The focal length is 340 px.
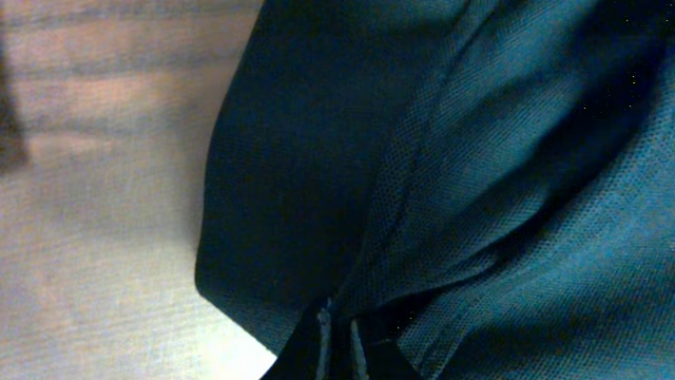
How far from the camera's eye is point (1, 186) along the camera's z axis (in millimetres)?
111

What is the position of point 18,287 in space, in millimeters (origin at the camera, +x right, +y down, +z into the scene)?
(-111, 33, 117)

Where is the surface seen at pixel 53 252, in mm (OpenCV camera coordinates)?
(-98, 21, 116)

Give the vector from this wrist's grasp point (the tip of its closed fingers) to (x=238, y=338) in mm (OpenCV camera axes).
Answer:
(-36, 20, 30)

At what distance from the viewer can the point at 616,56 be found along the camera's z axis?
0.374ft

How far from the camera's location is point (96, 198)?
0.114m

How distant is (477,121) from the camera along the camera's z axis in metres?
0.111

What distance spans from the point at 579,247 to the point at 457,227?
0.042 meters

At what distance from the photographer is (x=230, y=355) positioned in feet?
0.412

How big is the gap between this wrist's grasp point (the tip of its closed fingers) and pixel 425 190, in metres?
0.046

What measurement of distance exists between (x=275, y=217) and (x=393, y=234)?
4.0cm

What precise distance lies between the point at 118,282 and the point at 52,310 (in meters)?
0.026

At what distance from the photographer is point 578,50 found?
116 millimetres

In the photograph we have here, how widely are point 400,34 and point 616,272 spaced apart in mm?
109

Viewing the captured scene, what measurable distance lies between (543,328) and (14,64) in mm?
191

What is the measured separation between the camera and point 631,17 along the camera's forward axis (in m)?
0.112

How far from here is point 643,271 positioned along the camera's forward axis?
116mm

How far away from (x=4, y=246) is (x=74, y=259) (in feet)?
0.073

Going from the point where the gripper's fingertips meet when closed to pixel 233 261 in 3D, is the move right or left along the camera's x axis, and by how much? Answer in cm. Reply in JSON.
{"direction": "left", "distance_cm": 3.5}

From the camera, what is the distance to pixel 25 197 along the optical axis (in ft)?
0.368

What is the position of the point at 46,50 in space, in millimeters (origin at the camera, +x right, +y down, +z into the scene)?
(-91, -44, 105)

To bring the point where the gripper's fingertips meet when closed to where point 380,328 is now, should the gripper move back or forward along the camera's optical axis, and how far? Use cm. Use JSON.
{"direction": "back", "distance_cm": 2.4}
